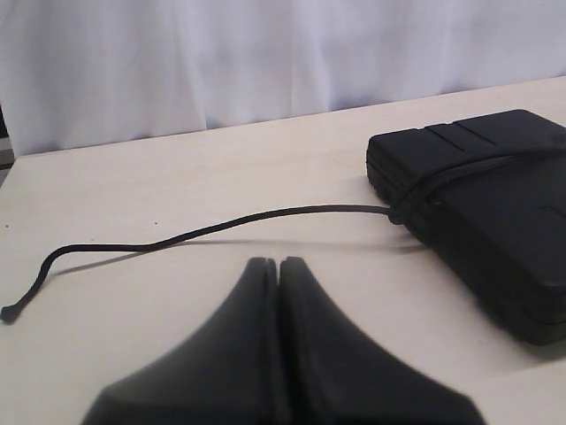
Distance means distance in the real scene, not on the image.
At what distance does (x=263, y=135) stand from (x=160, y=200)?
20.4cm

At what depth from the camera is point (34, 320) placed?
367 millimetres

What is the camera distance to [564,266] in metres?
0.303

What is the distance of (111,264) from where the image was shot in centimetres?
42.1

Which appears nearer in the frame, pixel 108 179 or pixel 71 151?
pixel 108 179

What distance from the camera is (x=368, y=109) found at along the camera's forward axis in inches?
28.18

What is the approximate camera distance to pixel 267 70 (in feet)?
2.159

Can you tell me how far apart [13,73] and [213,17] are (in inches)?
10.63

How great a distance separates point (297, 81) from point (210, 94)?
136mm

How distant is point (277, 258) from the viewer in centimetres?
41.6

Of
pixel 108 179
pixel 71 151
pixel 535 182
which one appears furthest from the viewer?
pixel 71 151

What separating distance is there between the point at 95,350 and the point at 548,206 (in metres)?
0.379

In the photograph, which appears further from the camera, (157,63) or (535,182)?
(157,63)

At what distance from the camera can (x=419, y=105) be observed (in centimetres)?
71.5

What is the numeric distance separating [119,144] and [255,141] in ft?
0.668

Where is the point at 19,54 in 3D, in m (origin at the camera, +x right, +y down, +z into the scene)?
(-0.335, -0.176, 0.562)

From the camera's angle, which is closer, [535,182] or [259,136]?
[535,182]

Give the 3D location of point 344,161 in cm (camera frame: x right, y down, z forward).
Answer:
(8.3, -4.0, 57.0)

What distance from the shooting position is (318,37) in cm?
65.2

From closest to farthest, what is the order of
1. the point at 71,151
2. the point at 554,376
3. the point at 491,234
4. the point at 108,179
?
1. the point at 554,376
2. the point at 491,234
3. the point at 108,179
4. the point at 71,151

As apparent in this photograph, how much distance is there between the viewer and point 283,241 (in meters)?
0.437

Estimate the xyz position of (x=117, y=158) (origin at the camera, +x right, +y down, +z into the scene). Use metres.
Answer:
(-0.231, -0.048, 0.618)

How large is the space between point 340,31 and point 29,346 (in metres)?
0.557
